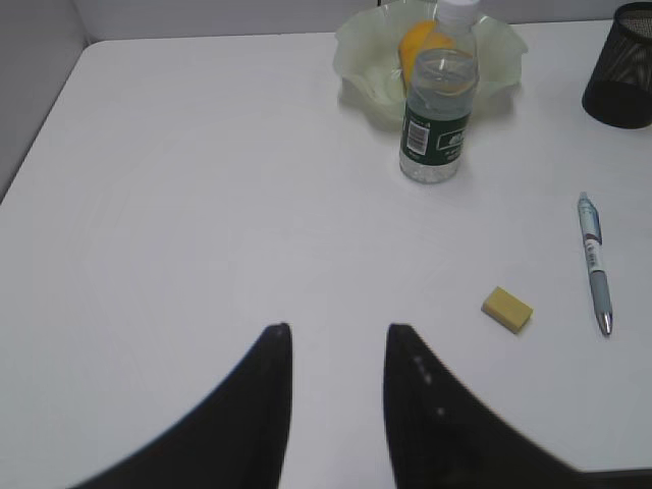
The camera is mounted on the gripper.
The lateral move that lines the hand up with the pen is 8.4 inches to the right.
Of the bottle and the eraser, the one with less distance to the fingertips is the eraser.
